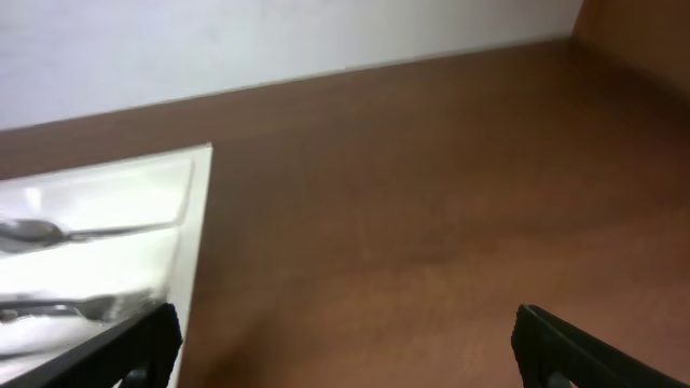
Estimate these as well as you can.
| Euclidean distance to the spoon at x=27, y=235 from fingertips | 42.7 cm |
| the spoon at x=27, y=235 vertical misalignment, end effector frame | down by 12.1 cm |
